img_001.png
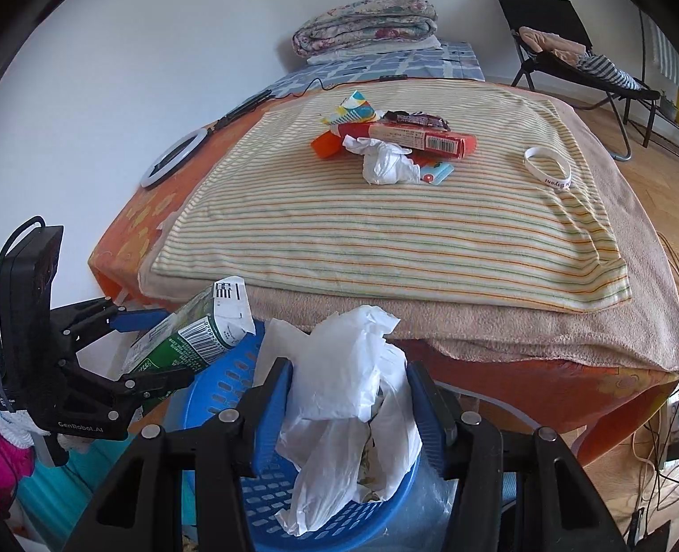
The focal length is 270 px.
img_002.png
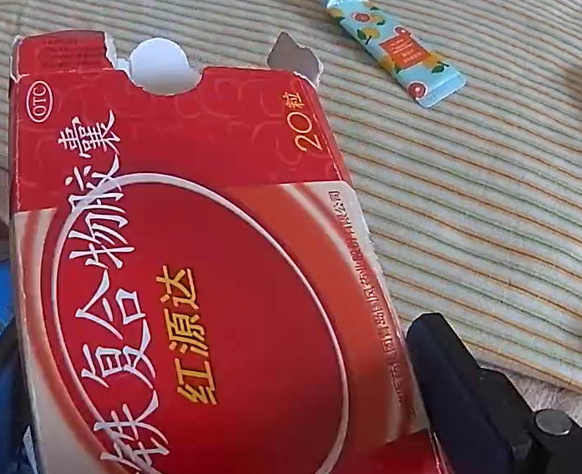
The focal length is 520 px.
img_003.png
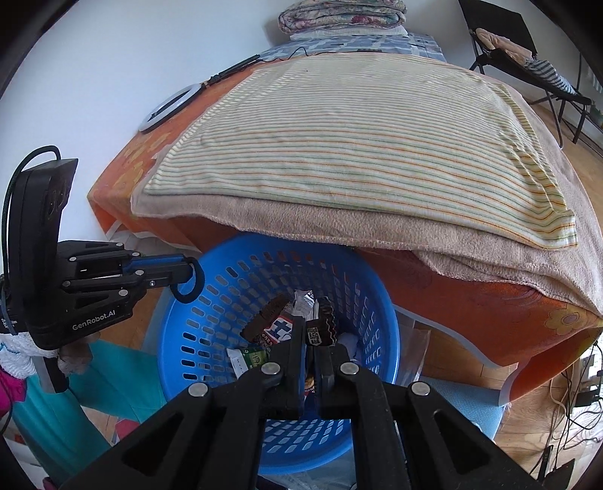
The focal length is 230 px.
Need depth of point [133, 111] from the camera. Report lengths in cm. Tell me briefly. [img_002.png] Depth: 11.4 centimeters.
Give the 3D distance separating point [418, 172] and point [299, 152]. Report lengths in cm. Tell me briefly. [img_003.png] Estimated: 11.7 centimeters.
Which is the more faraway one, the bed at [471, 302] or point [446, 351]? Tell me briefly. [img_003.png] point [446, 351]
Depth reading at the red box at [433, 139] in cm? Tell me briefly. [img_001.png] Depth: 22.3 centimeters.
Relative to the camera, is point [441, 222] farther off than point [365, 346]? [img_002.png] yes
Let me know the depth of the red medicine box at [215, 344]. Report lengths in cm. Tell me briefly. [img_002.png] 9.7 centimeters from the camera.
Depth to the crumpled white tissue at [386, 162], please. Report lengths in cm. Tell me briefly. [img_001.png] The depth is 24.1 centimeters.
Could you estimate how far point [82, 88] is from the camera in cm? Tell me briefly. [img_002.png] Looks like 11.3 centimeters.
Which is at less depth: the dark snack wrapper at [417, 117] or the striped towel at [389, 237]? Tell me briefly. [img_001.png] The striped towel sits closer.
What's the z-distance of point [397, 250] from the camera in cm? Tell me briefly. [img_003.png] 15.8 centimeters or so.
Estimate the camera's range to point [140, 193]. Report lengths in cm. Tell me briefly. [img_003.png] 28.0 centimeters or so.
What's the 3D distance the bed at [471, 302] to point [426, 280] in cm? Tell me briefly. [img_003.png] ~5.6 centimeters
